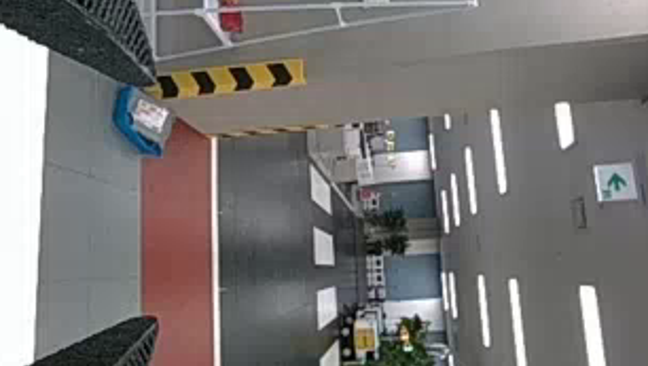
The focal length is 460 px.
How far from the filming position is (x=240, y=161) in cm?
370.0

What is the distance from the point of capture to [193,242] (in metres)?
2.705

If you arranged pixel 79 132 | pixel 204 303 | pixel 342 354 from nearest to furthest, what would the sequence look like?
pixel 79 132 < pixel 204 303 < pixel 342 354

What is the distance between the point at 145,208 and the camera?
2208 millimetres

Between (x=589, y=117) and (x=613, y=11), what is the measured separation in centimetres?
164.3

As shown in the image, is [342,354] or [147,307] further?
[342,354]

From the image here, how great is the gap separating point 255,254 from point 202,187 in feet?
3.784

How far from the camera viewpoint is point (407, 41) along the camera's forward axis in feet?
6.873

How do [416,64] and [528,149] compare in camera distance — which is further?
[528,149]

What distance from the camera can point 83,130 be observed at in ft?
5.963

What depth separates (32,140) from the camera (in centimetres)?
49.0

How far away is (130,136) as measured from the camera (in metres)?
2.086

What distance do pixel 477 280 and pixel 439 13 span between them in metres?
7.299

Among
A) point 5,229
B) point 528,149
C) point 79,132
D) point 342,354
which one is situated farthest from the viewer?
point 342,354

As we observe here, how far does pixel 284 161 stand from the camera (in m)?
5.271

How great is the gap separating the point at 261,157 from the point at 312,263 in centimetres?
254.8

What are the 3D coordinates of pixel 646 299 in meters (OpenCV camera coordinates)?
(2.003, 0.722, 2.739)

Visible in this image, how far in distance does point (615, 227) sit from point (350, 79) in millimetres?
2240

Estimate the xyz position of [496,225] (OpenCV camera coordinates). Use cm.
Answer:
(257.0, 63.2, 673.9)

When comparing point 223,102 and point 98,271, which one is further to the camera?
point 223,102

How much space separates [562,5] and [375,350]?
24.506 ft

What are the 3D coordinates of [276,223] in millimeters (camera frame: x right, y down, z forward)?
(-480, 410, 4671)

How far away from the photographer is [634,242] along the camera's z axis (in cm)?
285.9
